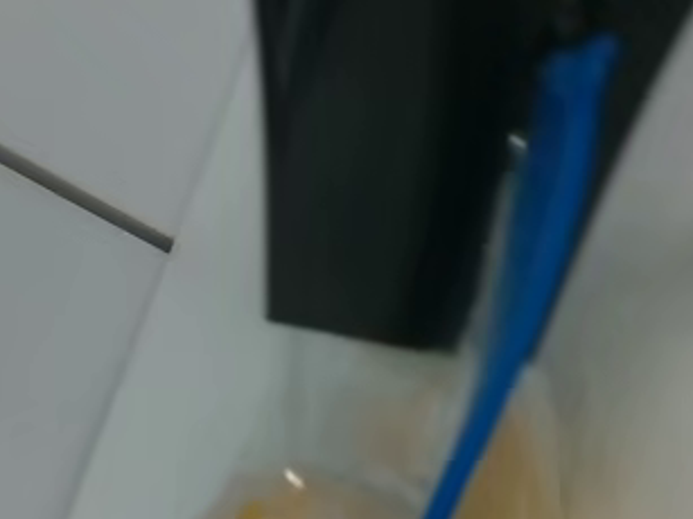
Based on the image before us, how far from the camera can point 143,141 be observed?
0.621 metres

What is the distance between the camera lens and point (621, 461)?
33.5 cm

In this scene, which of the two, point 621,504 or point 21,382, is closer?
point 621,504

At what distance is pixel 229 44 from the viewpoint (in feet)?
2.143

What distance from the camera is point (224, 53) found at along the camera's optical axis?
2.138 ft

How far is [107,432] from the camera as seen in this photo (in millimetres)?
608

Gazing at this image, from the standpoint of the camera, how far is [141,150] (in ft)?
2.039

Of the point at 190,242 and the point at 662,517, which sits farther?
the point at 190,242

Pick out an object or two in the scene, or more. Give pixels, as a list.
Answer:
- blue zipper strip (524, 294)

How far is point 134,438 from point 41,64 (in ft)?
0.537

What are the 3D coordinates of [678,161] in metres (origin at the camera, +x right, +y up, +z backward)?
(0.089, 0.026, -0.374)

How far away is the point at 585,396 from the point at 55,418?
1.000ft

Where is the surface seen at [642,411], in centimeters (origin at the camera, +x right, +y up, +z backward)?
(7.3, -3.8, -33.7)

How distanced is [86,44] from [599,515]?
0.358 metres

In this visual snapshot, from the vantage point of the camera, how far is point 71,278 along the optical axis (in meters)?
0.601

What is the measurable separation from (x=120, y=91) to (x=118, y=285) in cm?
8.6

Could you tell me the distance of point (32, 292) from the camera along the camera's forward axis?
58.9cm
